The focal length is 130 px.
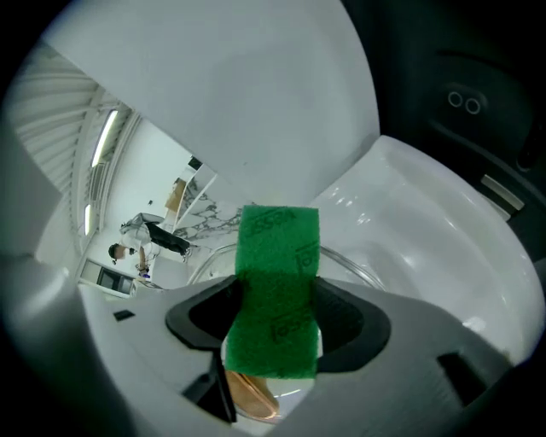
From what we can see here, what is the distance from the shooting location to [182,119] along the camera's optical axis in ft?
0.26

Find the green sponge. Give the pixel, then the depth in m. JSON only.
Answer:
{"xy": [275, 291], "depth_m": 0.085}

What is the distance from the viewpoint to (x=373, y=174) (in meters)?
0.13

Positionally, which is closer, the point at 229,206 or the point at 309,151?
the point at 309,151

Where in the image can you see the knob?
(252, 397)

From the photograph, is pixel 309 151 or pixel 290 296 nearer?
pixel 290 296

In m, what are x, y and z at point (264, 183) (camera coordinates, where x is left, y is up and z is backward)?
(0.011, 0.039, -0.152)

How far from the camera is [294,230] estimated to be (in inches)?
3.54

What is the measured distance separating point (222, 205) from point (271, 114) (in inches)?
17.70

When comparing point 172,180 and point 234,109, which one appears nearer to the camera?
point 234,109

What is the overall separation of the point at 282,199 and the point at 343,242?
0.317ft

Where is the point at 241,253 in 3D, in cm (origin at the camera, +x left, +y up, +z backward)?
(2.4, -3.0, -9.5)

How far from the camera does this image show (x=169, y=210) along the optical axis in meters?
2.91

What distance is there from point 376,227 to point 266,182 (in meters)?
0.14

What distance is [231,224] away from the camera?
584 mm

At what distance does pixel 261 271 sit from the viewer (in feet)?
0.29

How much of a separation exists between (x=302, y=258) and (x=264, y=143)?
11.3 centimetres

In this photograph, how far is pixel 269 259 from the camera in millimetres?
90

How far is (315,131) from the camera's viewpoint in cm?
12.8
